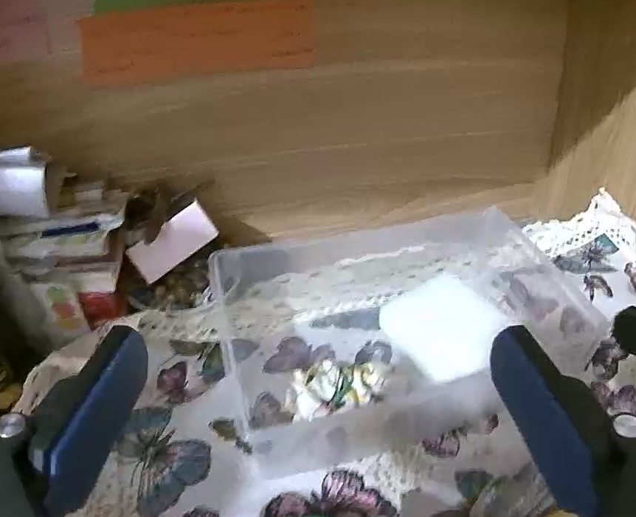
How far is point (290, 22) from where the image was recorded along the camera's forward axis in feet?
1.154

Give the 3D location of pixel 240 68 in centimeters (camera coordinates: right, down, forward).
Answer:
(-6.7, -16.3, 36.2)

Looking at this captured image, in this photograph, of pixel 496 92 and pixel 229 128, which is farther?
pixel 496 92

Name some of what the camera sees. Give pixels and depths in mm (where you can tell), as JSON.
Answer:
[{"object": "crumpled patterned scrunchie", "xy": [338, 383], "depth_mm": 304}, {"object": "white foam sponge", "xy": [441, 331], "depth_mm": 338}, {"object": "clear plastic box", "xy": [238, 280]}, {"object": "butterfly-print cloth", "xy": [164, 461], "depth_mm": 267}]

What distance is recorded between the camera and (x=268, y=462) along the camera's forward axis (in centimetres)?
24.7

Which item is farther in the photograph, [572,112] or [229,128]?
[572,112]

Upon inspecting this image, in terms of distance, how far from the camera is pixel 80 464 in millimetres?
72

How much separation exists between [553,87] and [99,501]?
610mm

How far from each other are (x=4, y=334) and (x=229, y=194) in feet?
0.810

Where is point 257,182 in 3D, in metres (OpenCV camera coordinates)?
(-0.059, -0.072, 0.428)

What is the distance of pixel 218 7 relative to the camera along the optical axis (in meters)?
0.326

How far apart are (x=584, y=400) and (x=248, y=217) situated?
15.49 inches

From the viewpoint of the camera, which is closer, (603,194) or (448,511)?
(448,511)

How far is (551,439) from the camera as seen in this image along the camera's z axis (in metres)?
0.078

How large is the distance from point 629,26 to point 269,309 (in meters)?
0.468

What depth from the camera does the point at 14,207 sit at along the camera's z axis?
0.246 metres

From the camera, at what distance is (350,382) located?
1.004ft

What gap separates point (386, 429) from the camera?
257 millimetres
